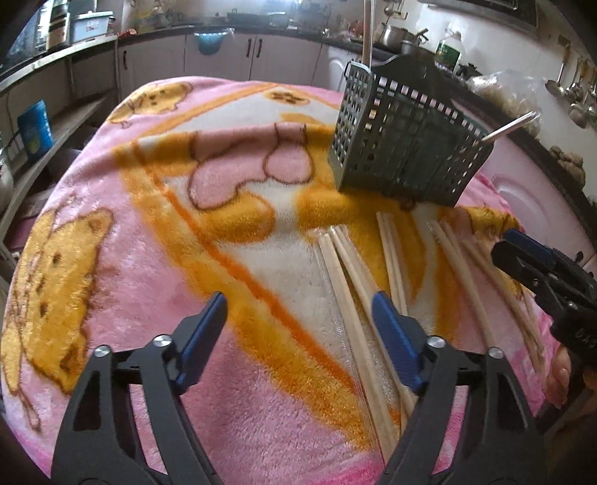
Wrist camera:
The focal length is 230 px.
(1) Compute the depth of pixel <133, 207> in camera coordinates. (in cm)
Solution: around 16.1 centimetres
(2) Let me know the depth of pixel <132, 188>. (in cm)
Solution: around 17.4 centimetres
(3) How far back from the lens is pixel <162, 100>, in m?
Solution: around 0.316 metres
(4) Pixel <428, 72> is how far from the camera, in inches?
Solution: around 7.2 inches
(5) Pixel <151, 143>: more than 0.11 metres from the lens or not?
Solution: yes
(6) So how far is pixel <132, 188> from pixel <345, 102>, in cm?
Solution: around 23.0 centimetres
